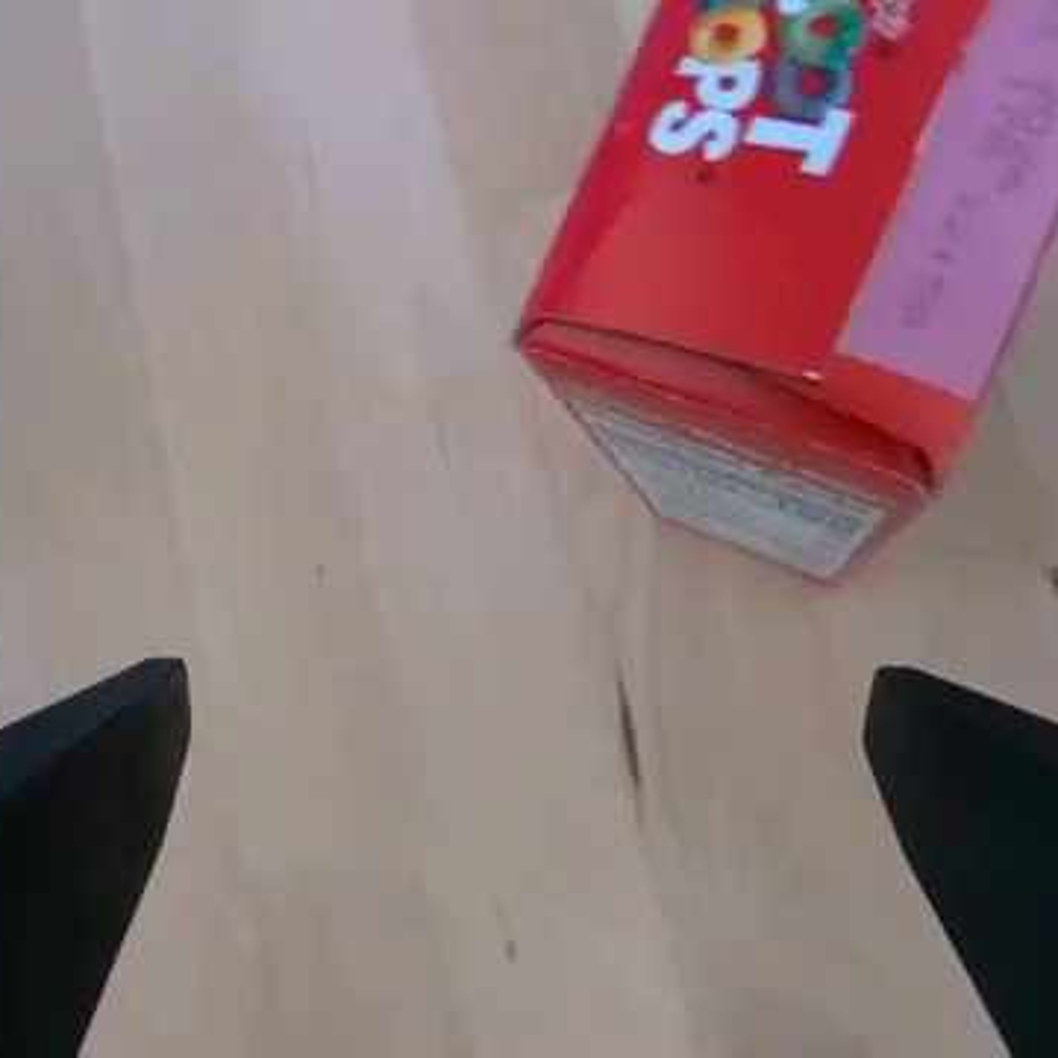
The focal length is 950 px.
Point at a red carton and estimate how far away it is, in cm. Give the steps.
Position in the image: (833, 171)
Endpoints: (608, 127), (1017, 306)
Size in the image = sqrt((1017 - 608)^2 + (306 - 127)^2) = 446 px
Actual size: about 4.0 cm
Depth = focal length * actual size / size in the image = 950 * 4.0 / 446 = 8.5 cm
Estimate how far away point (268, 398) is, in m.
0.241
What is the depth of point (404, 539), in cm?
22.5
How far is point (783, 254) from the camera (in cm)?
8.5
